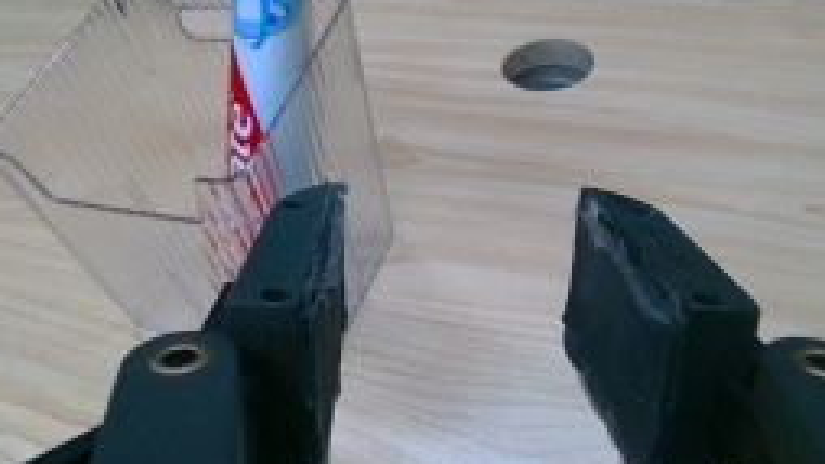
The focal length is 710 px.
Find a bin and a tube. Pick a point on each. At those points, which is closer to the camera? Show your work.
Bin: pixel (118, 180), depth ≈ 29.5 cm
Tube: pixel (267, 11), depth ≈ 20.7 cm
Depths: 20.7 < 29.5
Answer: tube
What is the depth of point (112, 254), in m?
0.26
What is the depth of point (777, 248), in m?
0.28
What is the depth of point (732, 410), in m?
0.07
